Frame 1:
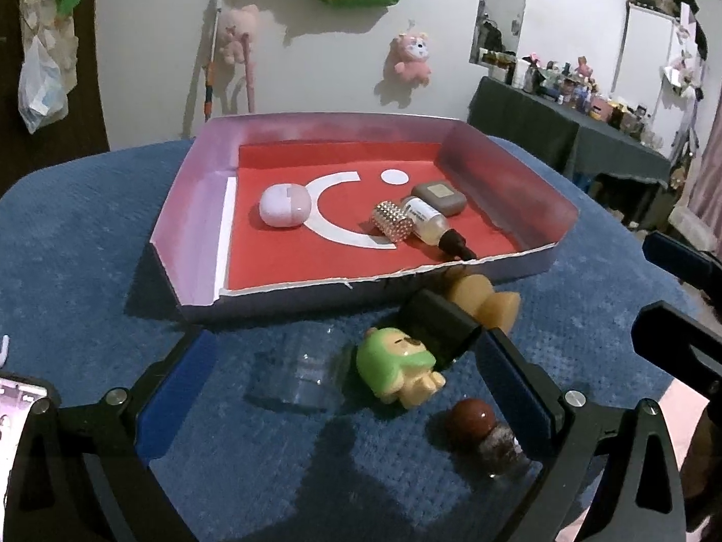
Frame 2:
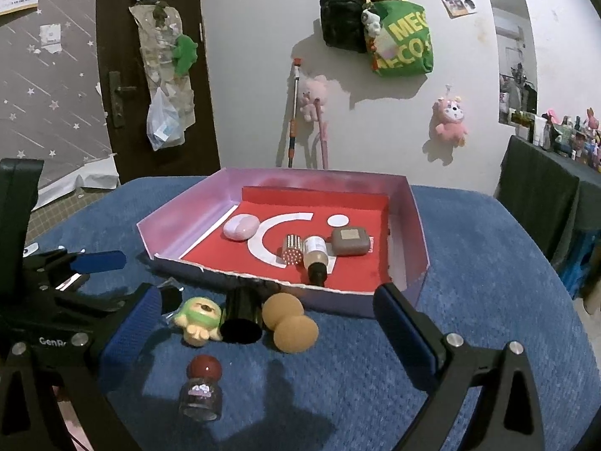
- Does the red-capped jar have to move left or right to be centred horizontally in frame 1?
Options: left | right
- left
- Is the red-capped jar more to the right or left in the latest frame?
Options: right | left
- left
